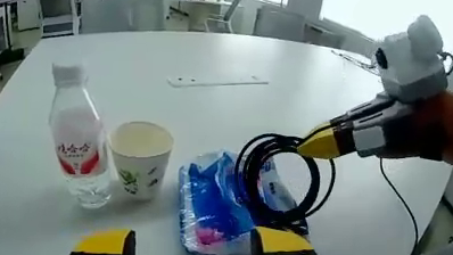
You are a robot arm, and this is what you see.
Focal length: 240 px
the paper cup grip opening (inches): 2.3
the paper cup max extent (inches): 3.7
